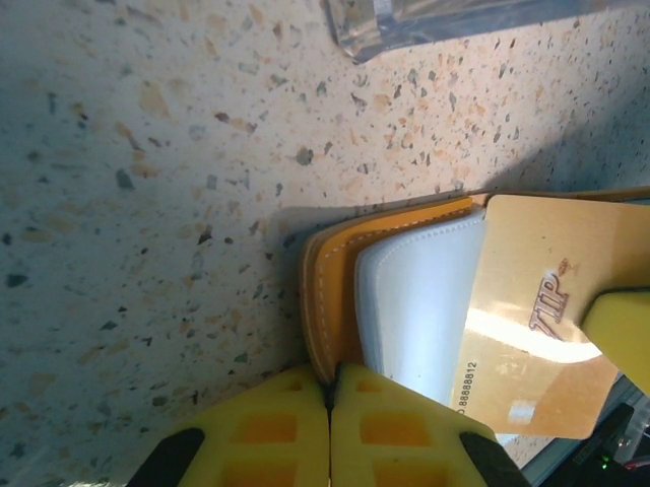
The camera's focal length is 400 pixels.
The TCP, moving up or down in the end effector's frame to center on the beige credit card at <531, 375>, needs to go 2.4 cm down.
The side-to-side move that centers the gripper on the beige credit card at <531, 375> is 6.6 cm right.
